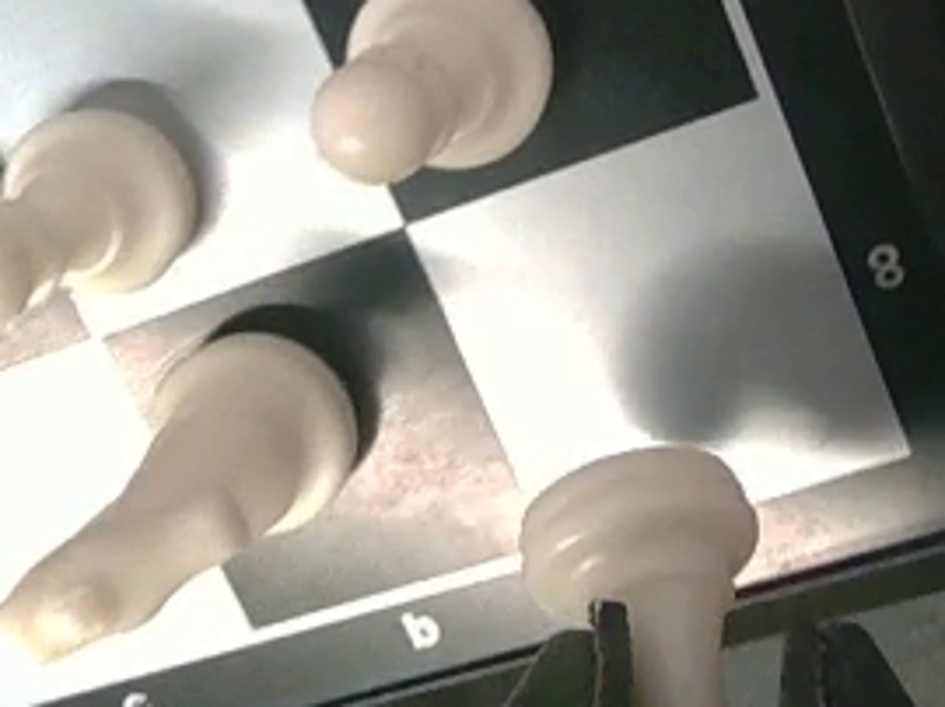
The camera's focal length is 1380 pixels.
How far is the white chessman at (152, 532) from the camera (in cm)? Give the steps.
Real size ≈ 3.2 cm
Opposite edges: (32, 653), (324, 361)
Size in pixels = sqrt((324 - 32)^2 + (653 - 361)^2) = 413 px
Depth = focal length * real size / size in pixels = 1380 * 3.2 / 413 = 10.7 cm
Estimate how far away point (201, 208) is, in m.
0.12
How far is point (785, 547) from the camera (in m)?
0.12
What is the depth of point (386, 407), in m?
0.12
